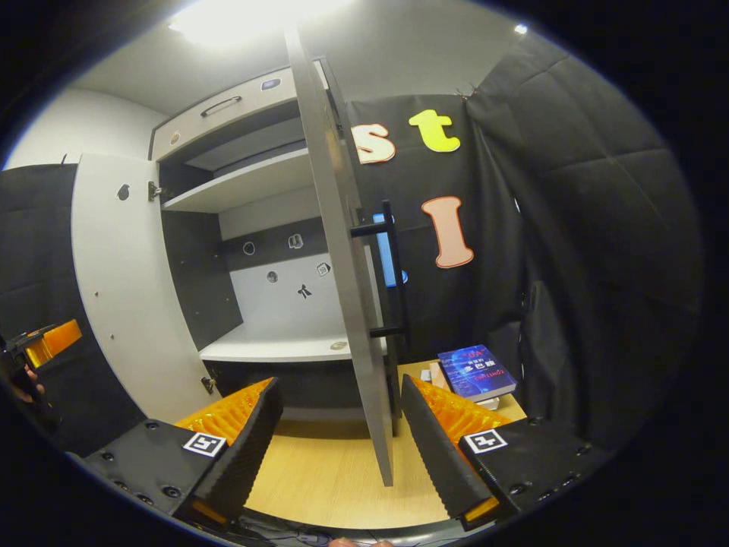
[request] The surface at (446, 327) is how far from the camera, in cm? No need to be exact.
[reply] 99 cm
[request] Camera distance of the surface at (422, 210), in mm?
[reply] 916 mm
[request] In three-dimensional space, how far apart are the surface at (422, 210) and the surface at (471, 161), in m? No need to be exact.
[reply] 0.38 m
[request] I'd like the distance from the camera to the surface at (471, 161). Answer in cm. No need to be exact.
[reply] 90 cm
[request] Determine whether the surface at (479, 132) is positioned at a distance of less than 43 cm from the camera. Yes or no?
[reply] No
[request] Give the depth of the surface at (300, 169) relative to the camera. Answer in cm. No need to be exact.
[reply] 45 cm
